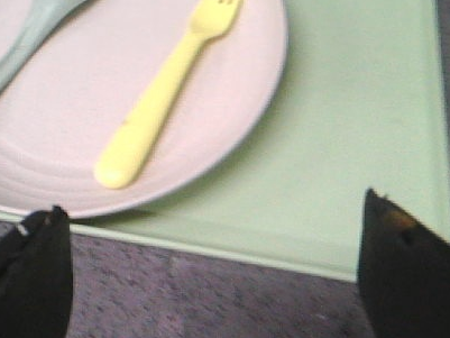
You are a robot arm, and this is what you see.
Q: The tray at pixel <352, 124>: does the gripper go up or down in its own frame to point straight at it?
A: The gripper should go down.
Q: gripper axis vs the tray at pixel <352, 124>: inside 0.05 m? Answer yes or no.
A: No.
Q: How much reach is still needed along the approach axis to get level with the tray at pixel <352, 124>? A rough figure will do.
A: It's 18 cm.
